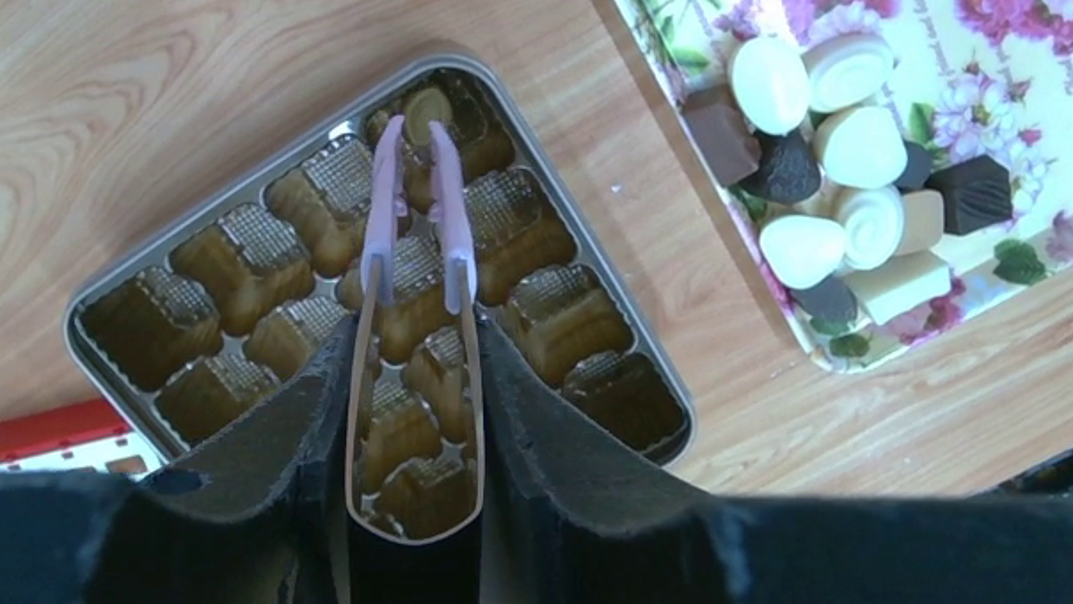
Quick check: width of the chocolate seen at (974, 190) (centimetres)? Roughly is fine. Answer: 3cm, roughly.
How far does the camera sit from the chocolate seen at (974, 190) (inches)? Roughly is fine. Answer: Maybe 12in.
